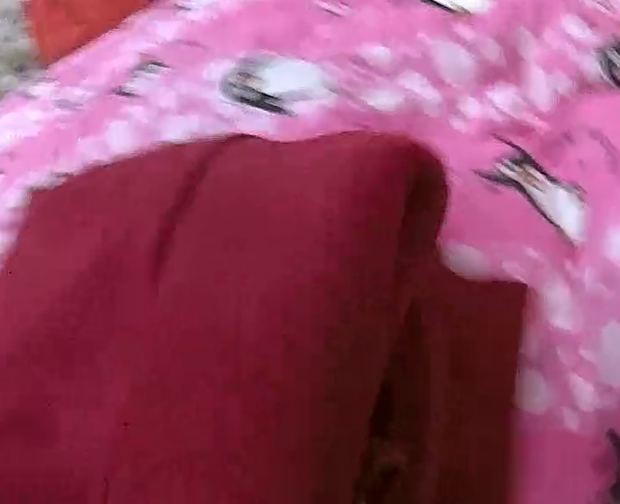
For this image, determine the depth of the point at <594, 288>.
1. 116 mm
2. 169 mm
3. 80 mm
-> 2.
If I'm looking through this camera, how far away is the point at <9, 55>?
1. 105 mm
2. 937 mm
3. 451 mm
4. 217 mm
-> 2.
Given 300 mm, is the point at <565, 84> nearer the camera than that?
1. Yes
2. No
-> 1.
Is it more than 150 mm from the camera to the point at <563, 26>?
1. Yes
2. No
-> 1.
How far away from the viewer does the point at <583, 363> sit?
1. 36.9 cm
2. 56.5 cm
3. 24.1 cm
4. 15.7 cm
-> 4.
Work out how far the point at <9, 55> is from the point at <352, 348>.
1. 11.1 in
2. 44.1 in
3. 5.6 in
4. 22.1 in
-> 2.
